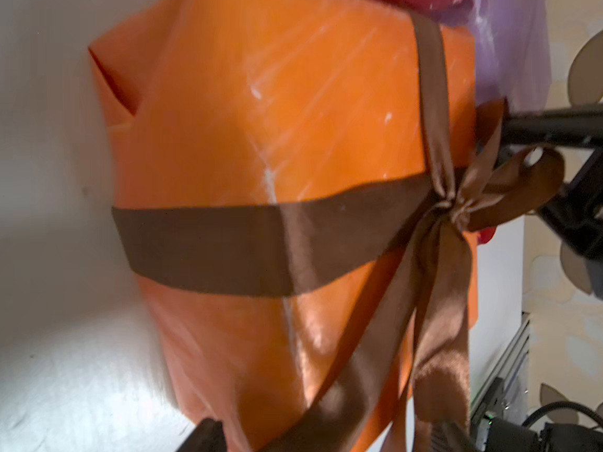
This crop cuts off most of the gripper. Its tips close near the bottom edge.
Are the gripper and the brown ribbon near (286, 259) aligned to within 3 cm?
No.
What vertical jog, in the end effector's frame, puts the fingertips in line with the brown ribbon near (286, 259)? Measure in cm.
Up by 4.7 cm.
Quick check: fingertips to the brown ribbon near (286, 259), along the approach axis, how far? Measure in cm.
Around 0.8 cm.
